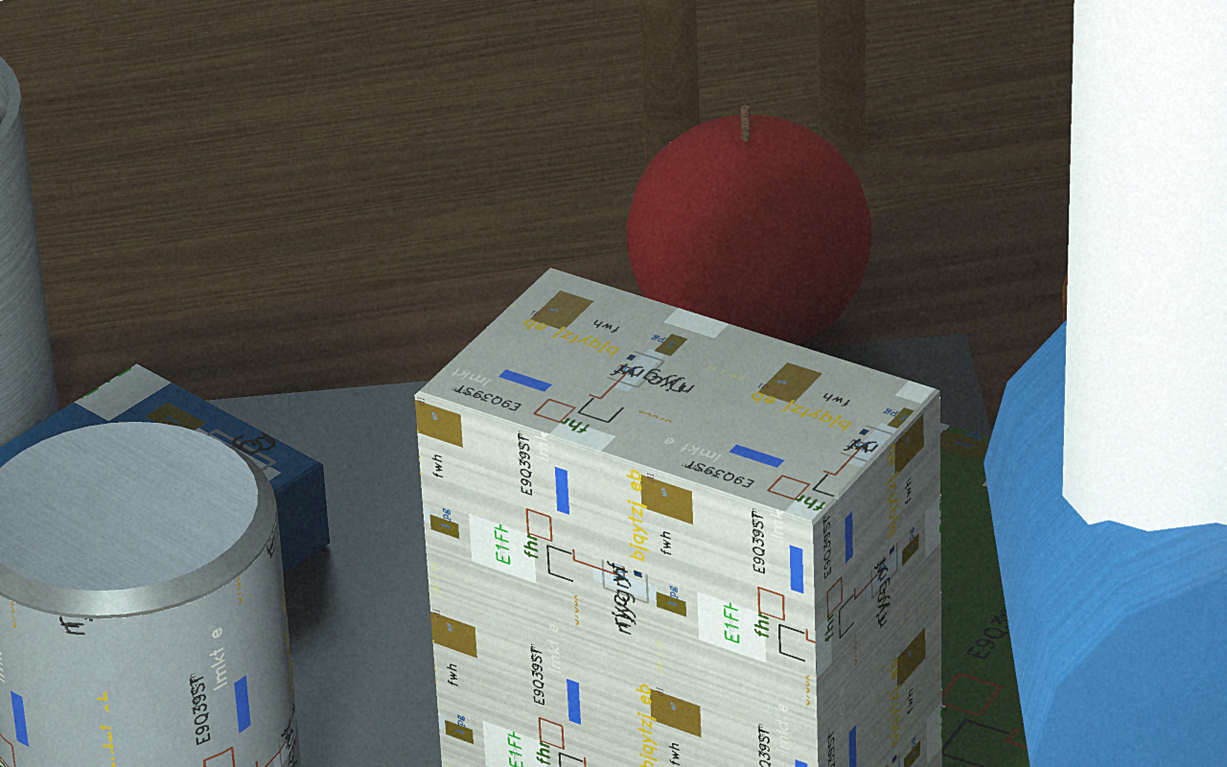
**Point (169,486) is how far from the camera?
A) 0.68 metres
B) 1.28 metres
C) 0.36 metres
D) 0.19 metres**
B) 1.28 metres

**Need depth of point (788,262) from the camera.
A) 3.10 metres
B) 1.47 metres
C) 2.13 metres**
B) 1.47 metres

**What depth does the camera see point (199,499) at?
A) 1.27 metres
B) 0.88 metres**
A) 1.27 metres

**Find the distance between point (398,578) and the camera.
A) 1.43 metres
B) 2.36 metres**
A) 1.43 metres

**What's the depth to point (703,523)?
A) 1.18 metres
B) 2.33 metres
C) 0.60 metres**
A) 1.18 metres

**Let me know the depth of point (150,743).
A) 1.27 metres
B) 2.67 metres
C) 0.60 metres
D) 0.29 metres**
A) 1.27 metres

**How far apart are point (782,143) and point (150,743) in real space, point to point?
A) 0.30 metres
B) 0.16 metres
C) 0.09 metres**
A) 0.30 metres

**Point (782,143) — depth?
A) 2.41 metres
B) 1.48 metres
C) 3.93 metres
D) 6.41 metres**
B) 1.48 metres

